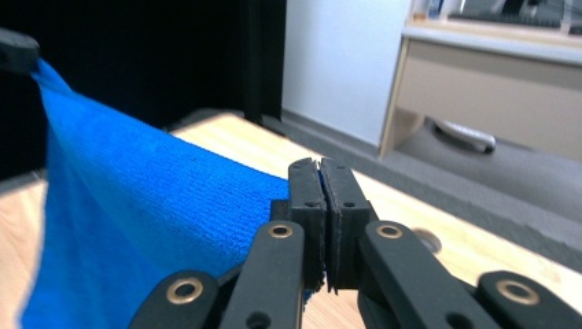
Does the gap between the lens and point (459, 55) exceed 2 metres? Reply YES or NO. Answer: NO
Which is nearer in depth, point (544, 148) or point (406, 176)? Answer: point (544, 148)
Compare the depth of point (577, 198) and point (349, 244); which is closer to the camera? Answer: point (349, 244)
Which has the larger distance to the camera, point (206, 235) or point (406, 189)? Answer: point (406, 189)
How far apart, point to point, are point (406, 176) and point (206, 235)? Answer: approximately 1.61 metres
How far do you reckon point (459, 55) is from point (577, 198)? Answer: approximately 0.94 metres
